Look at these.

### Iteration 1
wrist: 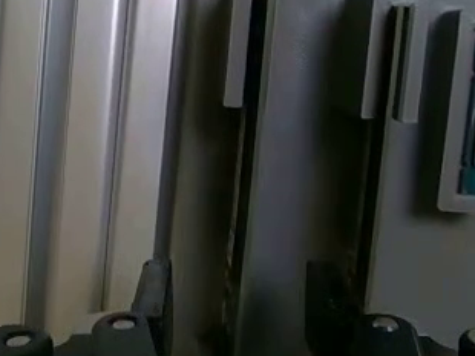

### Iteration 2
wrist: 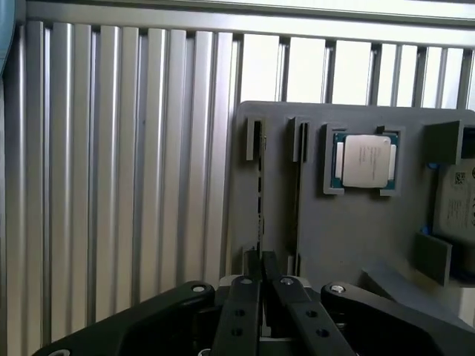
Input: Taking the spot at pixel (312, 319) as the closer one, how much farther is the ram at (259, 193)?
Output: 16.9 centimetres
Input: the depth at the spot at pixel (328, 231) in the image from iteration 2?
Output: 25.3 centimetres
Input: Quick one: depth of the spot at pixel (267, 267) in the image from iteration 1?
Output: 19.1 centimetres
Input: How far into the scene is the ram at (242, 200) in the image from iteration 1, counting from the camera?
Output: 17.1 centimetres
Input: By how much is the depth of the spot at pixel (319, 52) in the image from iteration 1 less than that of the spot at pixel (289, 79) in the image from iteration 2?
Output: 7.1 centimetres
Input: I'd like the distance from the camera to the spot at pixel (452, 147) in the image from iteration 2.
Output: 21.6 centimetres
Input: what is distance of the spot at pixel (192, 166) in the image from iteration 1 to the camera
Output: 18.8 centimetres
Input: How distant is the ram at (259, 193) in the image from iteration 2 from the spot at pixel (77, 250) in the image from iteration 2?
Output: 17.0 centimetres
